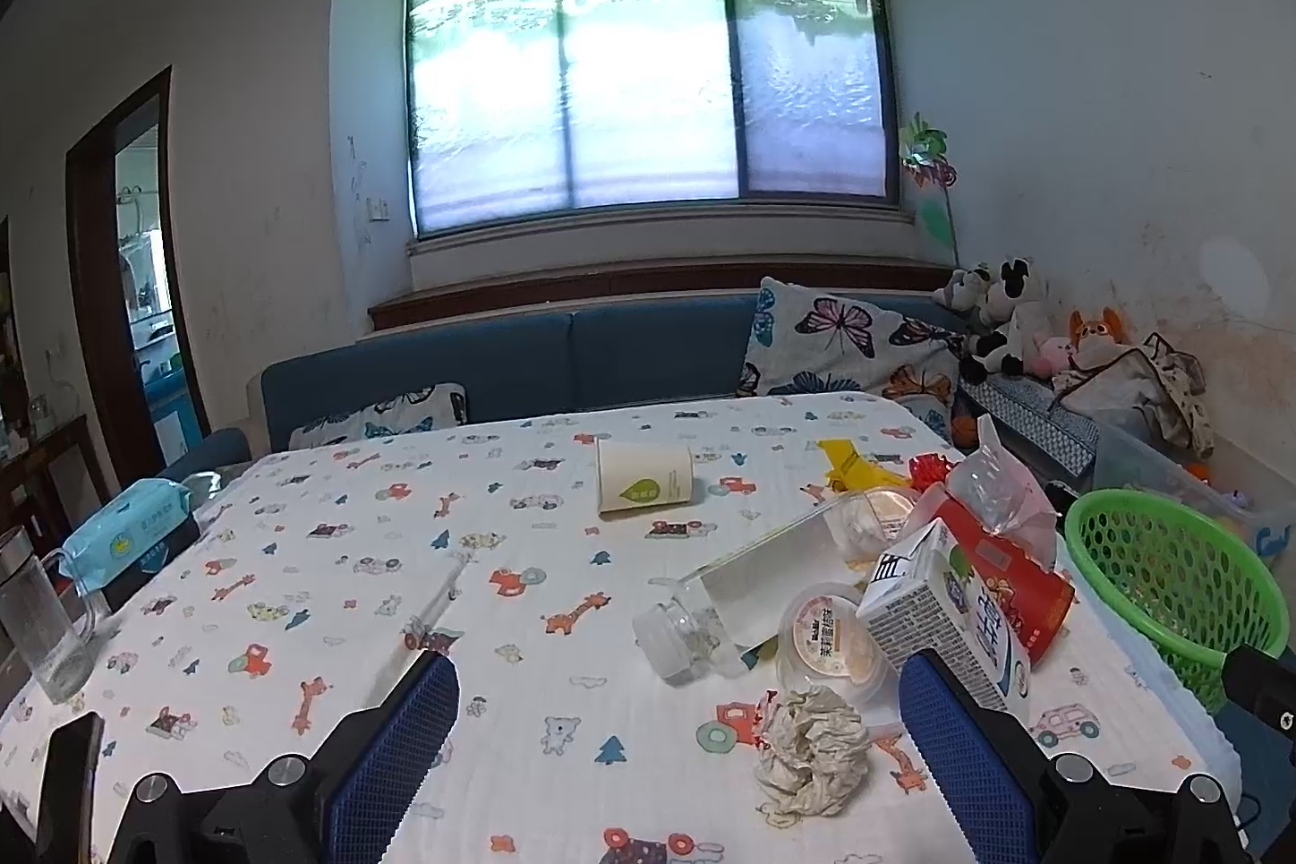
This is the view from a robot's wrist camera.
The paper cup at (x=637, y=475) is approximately 2 inches in width.
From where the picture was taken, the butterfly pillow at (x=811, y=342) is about 52 inches away.
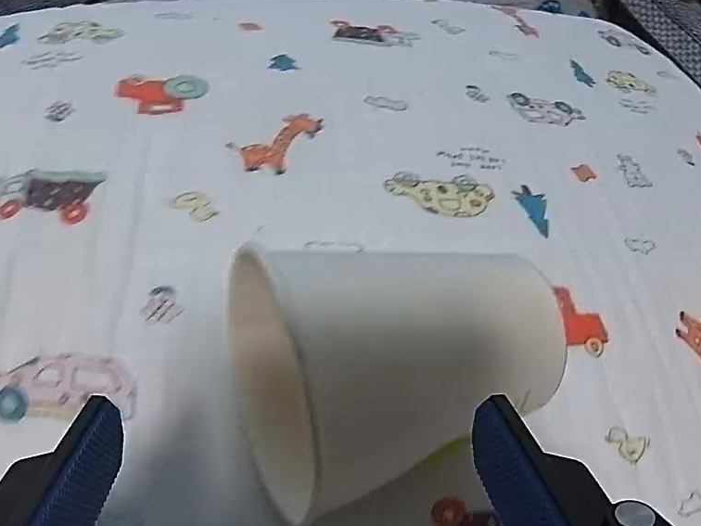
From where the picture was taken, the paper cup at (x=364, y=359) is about 5 inches away.
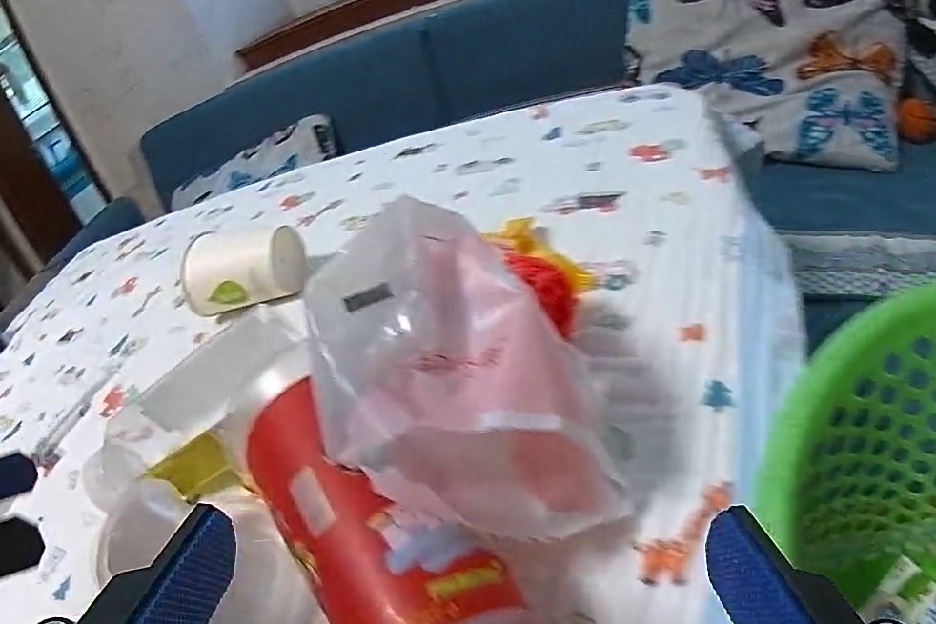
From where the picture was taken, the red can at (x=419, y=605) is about 6 inches away.
